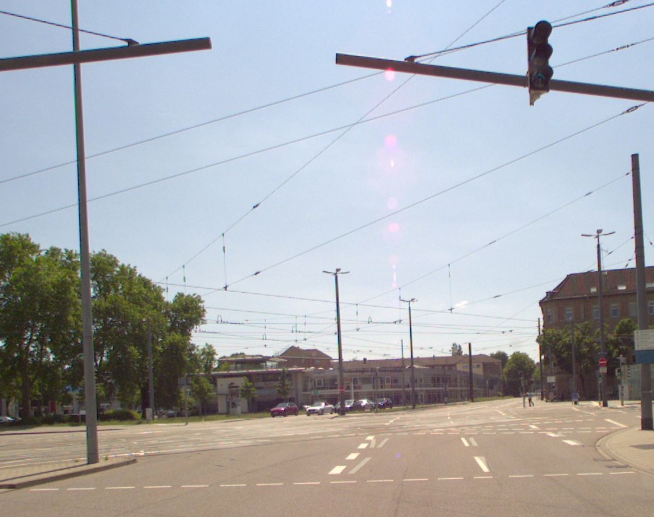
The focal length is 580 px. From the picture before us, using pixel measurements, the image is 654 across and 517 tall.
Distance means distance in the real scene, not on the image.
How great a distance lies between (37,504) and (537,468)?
9.36 meters

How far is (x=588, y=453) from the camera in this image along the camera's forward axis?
13.8m

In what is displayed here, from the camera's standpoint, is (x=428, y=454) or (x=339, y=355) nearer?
(x=428, y=454)

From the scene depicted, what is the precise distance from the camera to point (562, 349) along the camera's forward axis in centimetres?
7369

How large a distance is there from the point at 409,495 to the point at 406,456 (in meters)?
6.30

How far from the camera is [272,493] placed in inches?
370

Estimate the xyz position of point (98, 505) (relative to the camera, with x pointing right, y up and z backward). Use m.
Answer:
(-3.52, -3.76, -8.77)

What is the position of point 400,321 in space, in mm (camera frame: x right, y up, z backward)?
(4031, -3325, -31114)

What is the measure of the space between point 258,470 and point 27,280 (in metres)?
55.6

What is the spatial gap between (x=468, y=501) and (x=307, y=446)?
37.5 feet

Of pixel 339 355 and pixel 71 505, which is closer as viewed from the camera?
pixel 71 505

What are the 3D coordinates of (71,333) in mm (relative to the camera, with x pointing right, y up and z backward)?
(-25821, -7911, -62465)

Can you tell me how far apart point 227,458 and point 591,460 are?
31.3 ft

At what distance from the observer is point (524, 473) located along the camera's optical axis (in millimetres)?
10517

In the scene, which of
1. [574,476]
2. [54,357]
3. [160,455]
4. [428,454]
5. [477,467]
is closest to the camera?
[574,476]

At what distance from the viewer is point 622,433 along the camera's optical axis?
19216mm

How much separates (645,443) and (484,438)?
5.52 meters

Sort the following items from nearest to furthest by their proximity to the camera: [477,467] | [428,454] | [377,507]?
[377,507], [477,467], [428,454]

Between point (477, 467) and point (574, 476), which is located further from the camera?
point (477, 467)

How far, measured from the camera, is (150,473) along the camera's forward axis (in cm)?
1290

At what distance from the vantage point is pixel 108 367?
67725 mm

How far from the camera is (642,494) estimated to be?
785cm

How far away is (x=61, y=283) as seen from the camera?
60901 millimetres
